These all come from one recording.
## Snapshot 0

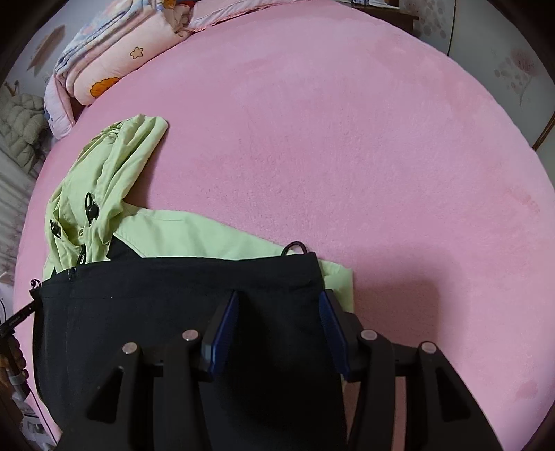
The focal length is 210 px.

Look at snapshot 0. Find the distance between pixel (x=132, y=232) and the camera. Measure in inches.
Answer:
6.7
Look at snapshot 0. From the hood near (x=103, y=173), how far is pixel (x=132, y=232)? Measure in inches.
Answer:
3.7
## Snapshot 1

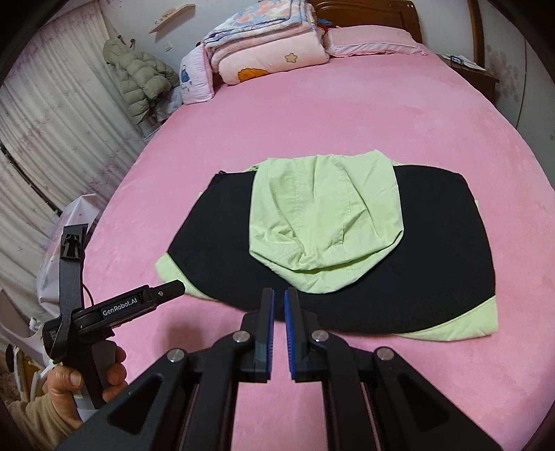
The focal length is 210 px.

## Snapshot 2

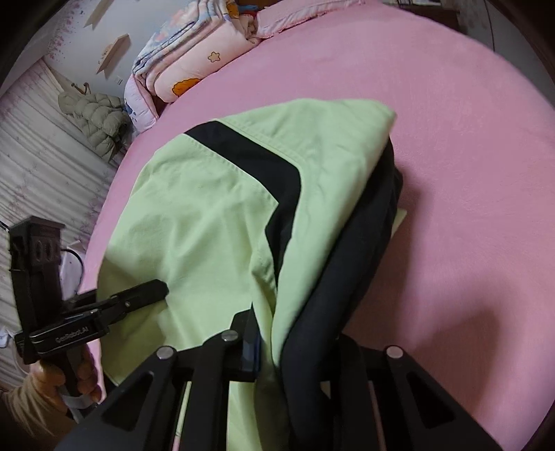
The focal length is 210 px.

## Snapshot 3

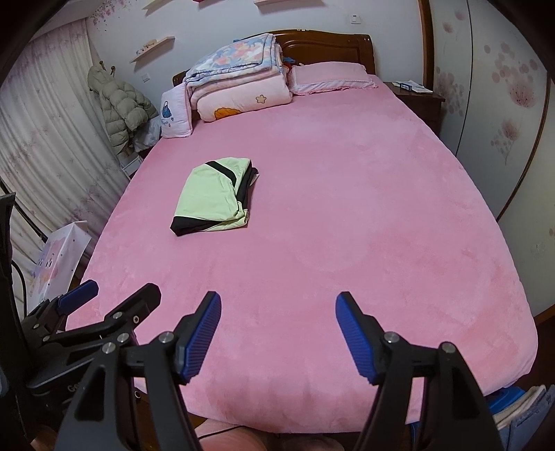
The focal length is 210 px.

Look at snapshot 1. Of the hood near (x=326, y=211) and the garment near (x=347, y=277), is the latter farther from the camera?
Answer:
no
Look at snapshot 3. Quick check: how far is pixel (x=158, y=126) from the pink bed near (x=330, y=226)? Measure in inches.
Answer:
71.9
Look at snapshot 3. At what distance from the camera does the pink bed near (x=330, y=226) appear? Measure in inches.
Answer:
21.5
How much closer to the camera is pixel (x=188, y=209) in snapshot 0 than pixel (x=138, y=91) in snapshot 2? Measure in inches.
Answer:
24.6
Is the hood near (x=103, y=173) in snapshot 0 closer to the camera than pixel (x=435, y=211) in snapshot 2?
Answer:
no
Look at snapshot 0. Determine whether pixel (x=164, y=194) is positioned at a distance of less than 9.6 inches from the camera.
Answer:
yes
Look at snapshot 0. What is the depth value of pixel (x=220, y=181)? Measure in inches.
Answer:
7.1
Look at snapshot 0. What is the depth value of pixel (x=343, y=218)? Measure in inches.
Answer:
5.7
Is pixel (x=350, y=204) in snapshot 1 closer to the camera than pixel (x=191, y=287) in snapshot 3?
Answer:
yes
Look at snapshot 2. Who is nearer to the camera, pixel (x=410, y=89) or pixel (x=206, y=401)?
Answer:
pixel (x=206, y=401)
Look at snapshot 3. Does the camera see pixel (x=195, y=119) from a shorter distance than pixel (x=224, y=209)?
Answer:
no
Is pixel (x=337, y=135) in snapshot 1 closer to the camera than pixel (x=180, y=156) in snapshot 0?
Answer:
no
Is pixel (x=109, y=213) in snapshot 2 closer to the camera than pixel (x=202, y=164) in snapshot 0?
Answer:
no
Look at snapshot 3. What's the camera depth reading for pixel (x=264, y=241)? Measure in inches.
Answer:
22.2
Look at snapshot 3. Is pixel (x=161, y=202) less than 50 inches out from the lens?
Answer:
yes
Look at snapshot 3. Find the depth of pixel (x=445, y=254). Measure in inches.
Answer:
16.0
